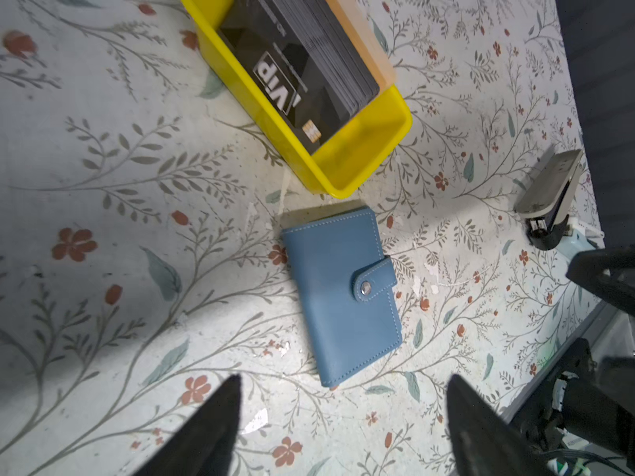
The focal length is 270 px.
Query: I'm trying to figure out if the spot at pixel x=431, y=272 or the spot at pixel x=212, y=344 is closer to the camera. Which?
Result: spot at pixel x=212, y=344
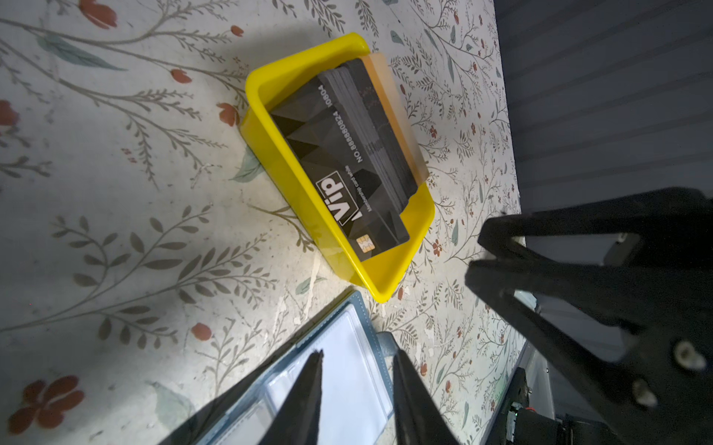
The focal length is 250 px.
Query: I'm trying to figure out if the spot at pixel x=257, y=301 or the spot at pixel x=153, y=157 is closer to the camera. Which?
Result: spot at pixel x=153, y=157
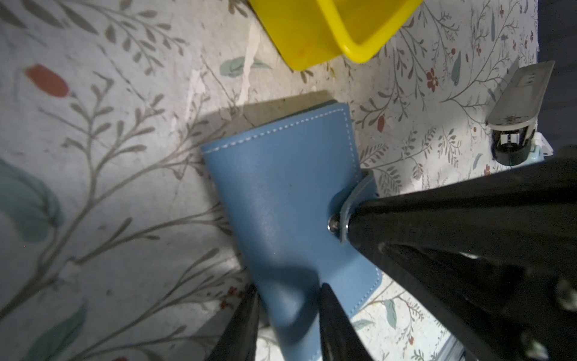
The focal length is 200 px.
Query: I'm trying to figure out if the spot at pixel x=82, y=254 or the spot at pixel x=313, y=338 is closer to the camera. Which?
Result: spot at pixel x=82, y=254
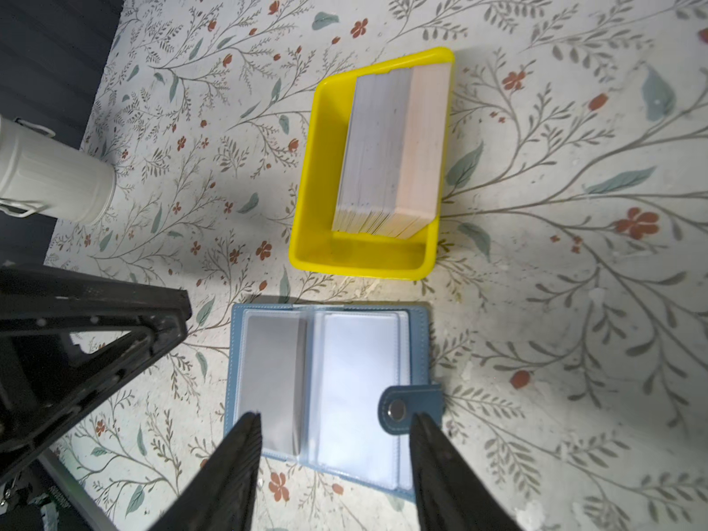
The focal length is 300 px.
Query: I'm trying to figure out if the spot at pixel x=238, y=294 or the spot at pixel x=613, y=346 is closer to the camera. Which?
Result: spot at pixel x=613, y=346
